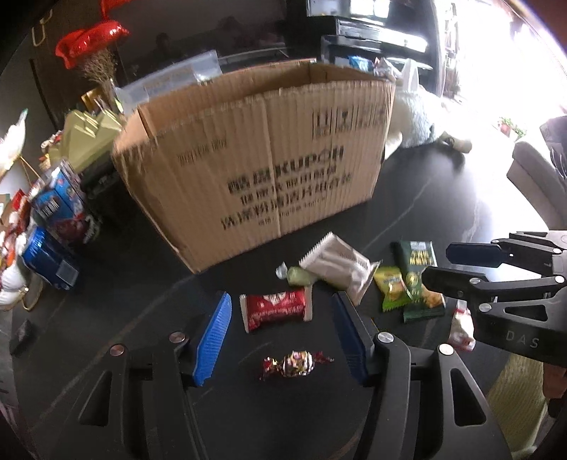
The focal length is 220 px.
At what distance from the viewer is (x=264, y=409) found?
0.470 feet

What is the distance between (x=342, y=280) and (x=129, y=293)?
0.242 m

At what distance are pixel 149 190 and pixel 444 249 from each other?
0.307m

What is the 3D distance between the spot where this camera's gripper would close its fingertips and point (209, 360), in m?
0.064

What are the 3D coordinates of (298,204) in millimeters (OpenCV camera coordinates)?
(16, -34, 202)

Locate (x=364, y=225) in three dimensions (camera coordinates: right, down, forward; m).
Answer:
(0.099, -0.018, 0.242)

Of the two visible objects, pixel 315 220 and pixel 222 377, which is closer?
pixel 222 377

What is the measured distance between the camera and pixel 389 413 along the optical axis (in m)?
0.039

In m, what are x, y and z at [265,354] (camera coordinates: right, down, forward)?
(-0.013, 0.100, 0.173)

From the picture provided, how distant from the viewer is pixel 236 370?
16.5 cm

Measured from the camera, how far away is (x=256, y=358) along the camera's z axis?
0.561 feet

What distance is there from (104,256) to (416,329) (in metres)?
0.409

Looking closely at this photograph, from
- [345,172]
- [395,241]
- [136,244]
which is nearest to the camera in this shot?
[345,172]

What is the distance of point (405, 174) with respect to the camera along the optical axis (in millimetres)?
291

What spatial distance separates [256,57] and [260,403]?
1.795 metres

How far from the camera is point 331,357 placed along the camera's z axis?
16.6cm

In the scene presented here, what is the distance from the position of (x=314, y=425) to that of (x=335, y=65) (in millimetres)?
370

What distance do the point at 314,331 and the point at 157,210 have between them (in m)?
0.162

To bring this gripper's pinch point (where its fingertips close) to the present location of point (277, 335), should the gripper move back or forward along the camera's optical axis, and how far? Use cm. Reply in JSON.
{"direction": "forward", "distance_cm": 5.1}

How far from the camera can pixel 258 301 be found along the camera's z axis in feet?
0.605

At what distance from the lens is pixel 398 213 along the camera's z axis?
24.9 centimetres

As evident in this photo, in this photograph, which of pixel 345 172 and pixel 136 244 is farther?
pixel 136 244

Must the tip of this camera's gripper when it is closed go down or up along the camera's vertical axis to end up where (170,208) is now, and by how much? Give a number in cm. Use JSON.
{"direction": "up", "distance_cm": 5.8}

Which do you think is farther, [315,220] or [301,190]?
[315,220]

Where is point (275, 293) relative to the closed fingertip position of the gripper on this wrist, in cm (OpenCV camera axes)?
(-0.4, 1.6, 7.5)

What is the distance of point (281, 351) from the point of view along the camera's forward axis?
173mm

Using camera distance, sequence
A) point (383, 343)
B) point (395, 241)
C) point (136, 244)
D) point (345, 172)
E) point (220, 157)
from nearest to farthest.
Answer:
point (383, 343) < point (220, 157) < point (345, 172) < point (395, 241) < point (136, 244)
